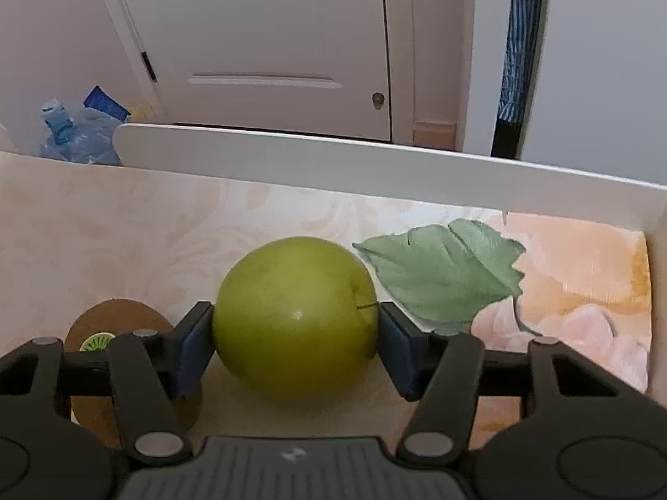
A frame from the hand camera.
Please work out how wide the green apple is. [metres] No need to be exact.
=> 0.05 metres
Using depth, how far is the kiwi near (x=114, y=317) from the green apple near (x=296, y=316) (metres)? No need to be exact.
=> 0.08 metres
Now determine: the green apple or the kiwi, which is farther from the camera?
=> the kiwi
